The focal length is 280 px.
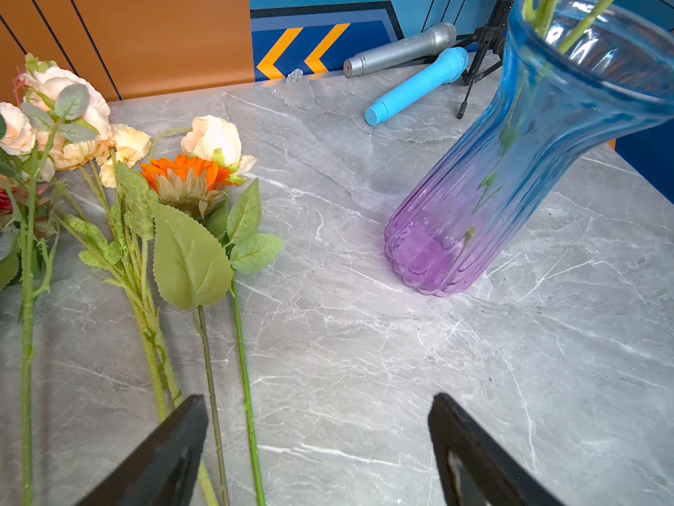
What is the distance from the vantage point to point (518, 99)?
0.164 metres

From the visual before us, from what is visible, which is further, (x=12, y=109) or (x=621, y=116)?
(x=12, y=109)

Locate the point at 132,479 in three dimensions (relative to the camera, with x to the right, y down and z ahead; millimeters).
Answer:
(-43, 45, 58)

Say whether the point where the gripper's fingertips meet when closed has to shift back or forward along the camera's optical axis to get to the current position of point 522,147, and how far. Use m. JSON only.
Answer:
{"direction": "forward", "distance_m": 0.083}

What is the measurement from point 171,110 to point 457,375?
467 millimetres

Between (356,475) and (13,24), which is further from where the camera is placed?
(13,24)

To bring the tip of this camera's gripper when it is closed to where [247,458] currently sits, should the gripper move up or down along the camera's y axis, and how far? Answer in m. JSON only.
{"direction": "down", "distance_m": 0.104}

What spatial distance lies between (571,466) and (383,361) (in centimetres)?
18.1

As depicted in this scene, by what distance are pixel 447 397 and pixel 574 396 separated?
29.2 centimetres

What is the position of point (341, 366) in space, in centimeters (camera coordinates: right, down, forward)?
(0.3, 9.9, 26.8)

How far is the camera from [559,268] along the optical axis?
14.39 inches

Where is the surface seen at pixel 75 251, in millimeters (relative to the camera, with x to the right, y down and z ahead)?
(-266, -1, 271)

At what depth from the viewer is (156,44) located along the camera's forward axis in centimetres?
36.7

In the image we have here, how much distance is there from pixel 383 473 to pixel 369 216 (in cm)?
24.1

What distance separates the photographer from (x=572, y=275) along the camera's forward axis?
36.4 centimetres

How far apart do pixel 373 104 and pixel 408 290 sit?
0.264m

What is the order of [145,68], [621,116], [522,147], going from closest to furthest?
[621,116]
[522,147]
[145,68]

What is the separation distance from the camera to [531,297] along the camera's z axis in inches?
13.34

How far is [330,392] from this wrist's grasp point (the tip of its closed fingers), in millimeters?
175

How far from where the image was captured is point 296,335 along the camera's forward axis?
0.273 meters

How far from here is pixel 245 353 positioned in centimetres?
25.8

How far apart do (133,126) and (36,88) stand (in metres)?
0.102

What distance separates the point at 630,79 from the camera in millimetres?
178

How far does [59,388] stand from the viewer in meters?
0.220

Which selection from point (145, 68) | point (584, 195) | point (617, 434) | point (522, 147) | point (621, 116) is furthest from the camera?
point (584, 195)

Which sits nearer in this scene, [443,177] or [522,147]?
[522,147]

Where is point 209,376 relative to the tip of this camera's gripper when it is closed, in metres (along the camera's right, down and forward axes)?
(-0.099, 0.045, 0.131)
